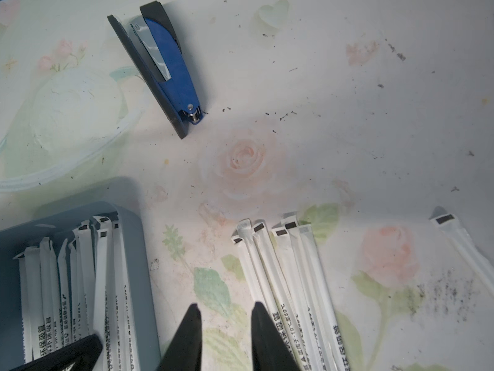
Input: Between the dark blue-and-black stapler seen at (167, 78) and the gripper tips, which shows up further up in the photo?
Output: The dark blue-and-black stapler seen at (167, 78).
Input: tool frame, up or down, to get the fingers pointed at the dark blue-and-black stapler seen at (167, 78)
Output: Up.
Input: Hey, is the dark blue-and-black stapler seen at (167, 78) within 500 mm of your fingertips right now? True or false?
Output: True.
